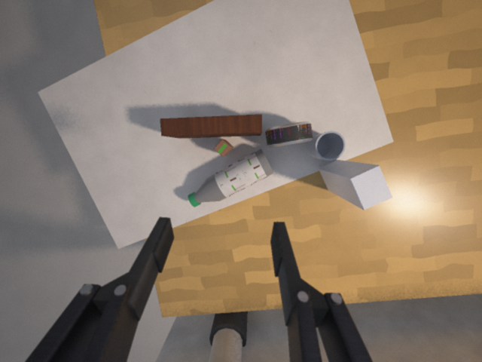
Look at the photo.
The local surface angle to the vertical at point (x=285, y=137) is 72°.
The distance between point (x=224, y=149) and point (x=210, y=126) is 5.6 cm.
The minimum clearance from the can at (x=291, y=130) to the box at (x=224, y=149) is 6.8 cm.
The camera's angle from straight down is 10°.
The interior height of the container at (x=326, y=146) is 5.8 cm.
